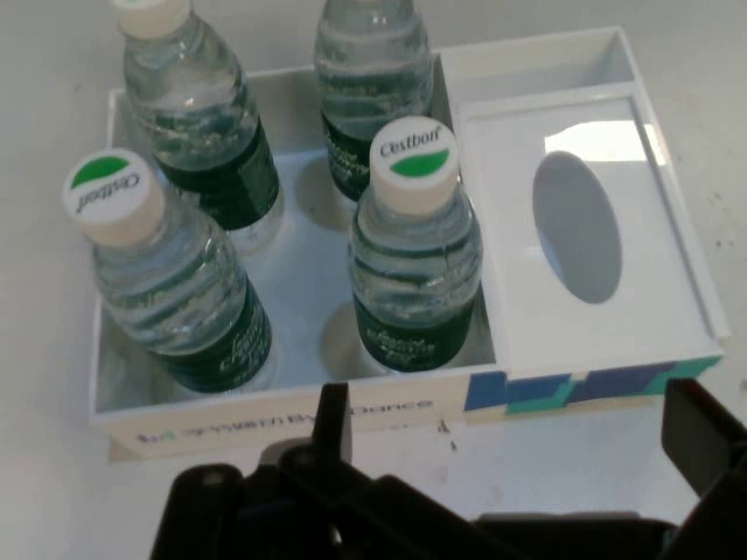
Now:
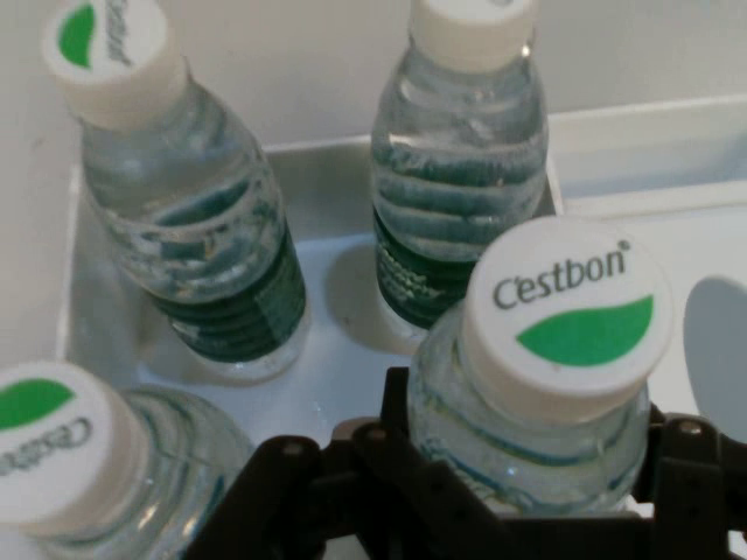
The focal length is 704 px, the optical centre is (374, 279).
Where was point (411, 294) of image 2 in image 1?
[350, 173]
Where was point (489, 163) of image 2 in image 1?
[389, 69]
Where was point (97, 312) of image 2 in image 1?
hidden
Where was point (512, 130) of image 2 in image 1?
[401, 44]
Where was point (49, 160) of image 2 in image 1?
[86, 97]
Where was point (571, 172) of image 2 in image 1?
[475, 96]
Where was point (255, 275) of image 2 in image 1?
[237, 151]
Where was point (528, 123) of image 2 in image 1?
[411, 38]
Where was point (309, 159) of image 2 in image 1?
[280, 83]
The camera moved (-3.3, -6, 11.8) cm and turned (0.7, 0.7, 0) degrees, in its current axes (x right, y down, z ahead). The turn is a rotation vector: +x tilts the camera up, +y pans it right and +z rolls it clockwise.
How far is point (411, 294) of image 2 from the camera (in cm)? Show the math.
Same point in image 1: (350, 173)
Lens distortion: small
Without the rotation = (350, 173) rotated by (-0.7, -0.7, 0) degrees = (341, 182)
Parallax in y = 182 - 294 = -112 px
Pixels from centre = 182 - 279 = -97 px
Depth = (focal length · move down - pixels from centre · move ahead) / parallax = (704 · (-6) - (-97) · 11.8) / (-112) = (-4224 - (-1144.6)) / (-112) = -3079.4 / (-112) = 27.5 cm
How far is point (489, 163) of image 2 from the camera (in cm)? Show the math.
Same point in image 1: (389, 69)
Lens distortion: small
Without the rotation = (389, 69) rotated by (-0.7, -0.7, 0) degrees = (380, 78)
Parallax in x = 380 - 489 = -109 px
Pixels from centre = 380 - 374 = 6 px
Depth = (focal length · move right - pixels from centre · move ahead) / parallax = (704 · (-3.3) - 6 · 11.8) / (-109) = (-2323.2 - 70.8) / (-109) = -2394 / (-109) = 22.0 cm
